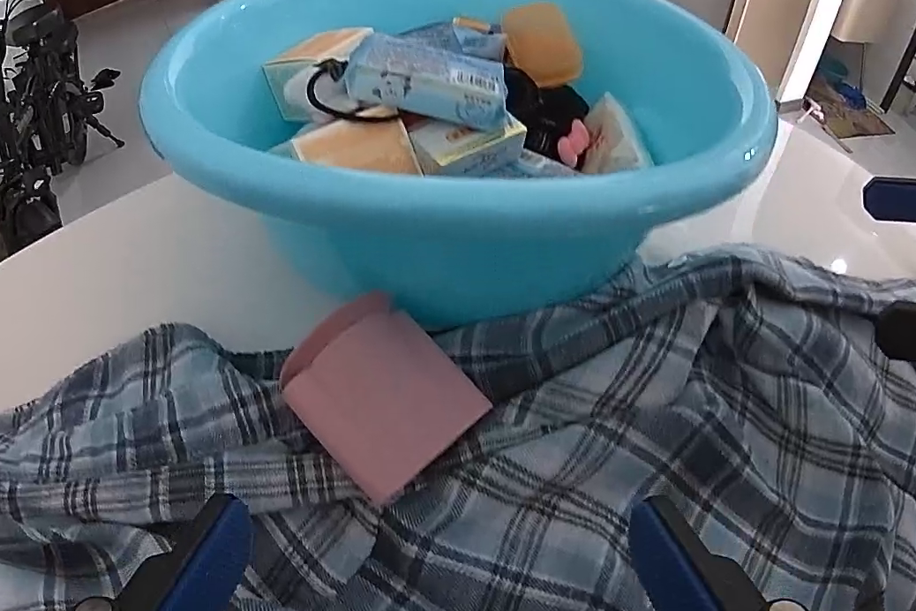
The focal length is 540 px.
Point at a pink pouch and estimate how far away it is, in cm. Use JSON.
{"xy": [385, 399], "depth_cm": 19.7}
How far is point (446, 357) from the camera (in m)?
0.219
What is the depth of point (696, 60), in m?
0.249
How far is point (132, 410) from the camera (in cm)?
21.0
